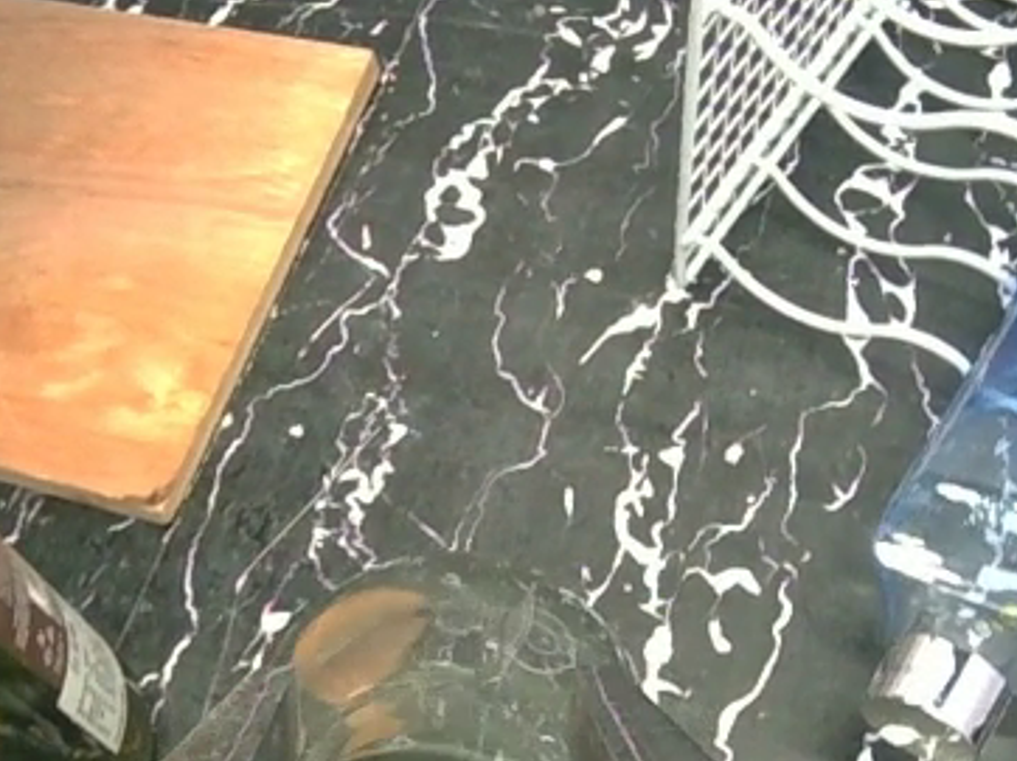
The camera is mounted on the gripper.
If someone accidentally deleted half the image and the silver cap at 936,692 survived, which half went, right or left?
left

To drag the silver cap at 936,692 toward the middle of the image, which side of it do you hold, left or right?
left

